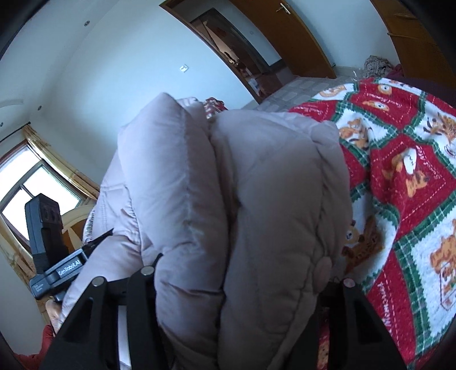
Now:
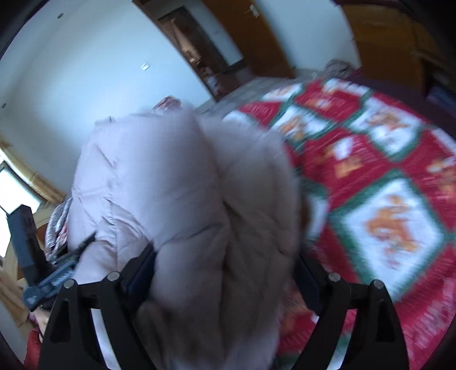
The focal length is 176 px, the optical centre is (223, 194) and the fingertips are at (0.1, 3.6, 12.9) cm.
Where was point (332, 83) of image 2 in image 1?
[384, 82]
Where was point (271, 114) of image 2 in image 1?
[327, 116]
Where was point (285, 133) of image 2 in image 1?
[345, 138]
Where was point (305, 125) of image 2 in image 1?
[366, 130]
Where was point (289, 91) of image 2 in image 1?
[341, 90]
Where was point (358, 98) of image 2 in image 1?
[416, 100]
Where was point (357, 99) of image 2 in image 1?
[415, 101]
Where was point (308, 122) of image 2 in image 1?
[369, 128]
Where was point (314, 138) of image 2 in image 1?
[378, 147]
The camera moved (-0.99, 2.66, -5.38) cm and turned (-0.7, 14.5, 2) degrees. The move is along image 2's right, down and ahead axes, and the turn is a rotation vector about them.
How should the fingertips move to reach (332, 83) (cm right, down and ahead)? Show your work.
Same point in image 1: (384, 82)
Lens distortion: too large to triangulate
Depth by eye ≈ 18.5 cm
Right of the camera ≈ 16.3 cm
Down from the camera ≈ -16.6 cm
Offset = (right, down, depth) - fingertips = (16.3, -16.6, 18.5) - (0.1, 3.6, 12.9) = (16.2, -20.2, 5.6) cm
Would the fingertips close on that exact spot? no
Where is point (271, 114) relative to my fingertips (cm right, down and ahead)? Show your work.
Same point in image 1: (327, 116)
Lens distortion: too large to triangulate
Depth by eye ≈ 21.7 cm
Right of the camera ≈ 6.6 cm
Down from the camera ≈ -10.9 cm
Offset = (right, down, depth) - fingertips = (6.6, -10.9, 21.7) - (0.1, 3.6, 12.9) = (6.5, -14.5, 8.8) cm
Would the fingertips close on that exact spot? no
